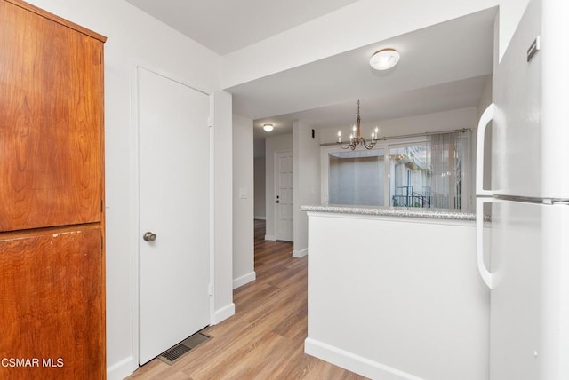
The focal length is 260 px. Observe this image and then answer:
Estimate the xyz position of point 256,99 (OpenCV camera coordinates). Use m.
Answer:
(-0.31, -0.98, 2.78)

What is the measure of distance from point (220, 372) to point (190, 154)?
167cm

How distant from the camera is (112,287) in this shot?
169 centimetres

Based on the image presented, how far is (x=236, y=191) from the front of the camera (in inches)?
137

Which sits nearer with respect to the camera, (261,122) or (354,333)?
(354,333)

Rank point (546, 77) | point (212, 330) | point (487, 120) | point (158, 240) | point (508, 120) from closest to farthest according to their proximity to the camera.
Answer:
point (546, 77), point (508, 120), point (487, 120), point (158, 240), point (212, 330)

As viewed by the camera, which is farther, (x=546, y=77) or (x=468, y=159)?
(x=468, y=159)

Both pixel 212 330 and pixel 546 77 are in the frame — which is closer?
pixel 546 77

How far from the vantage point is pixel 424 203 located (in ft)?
15.0

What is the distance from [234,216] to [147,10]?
2.32m

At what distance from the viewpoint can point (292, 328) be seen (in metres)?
2.36

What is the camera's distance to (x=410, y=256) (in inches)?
62.5

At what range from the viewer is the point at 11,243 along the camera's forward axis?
39.9 inches

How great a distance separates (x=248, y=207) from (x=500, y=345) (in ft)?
9.83

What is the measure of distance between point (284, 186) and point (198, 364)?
176 inches

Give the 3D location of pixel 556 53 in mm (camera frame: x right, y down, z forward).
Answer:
(582, -291, 545)

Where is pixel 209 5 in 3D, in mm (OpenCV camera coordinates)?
(-530, -1301, 1799)

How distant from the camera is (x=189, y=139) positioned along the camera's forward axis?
7.09ft

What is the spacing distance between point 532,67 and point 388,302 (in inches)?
58.0

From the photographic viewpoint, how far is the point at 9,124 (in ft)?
3.31

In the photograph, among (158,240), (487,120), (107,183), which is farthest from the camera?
(158,240)

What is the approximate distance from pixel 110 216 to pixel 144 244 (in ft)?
1.03

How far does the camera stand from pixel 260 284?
3.45 meters
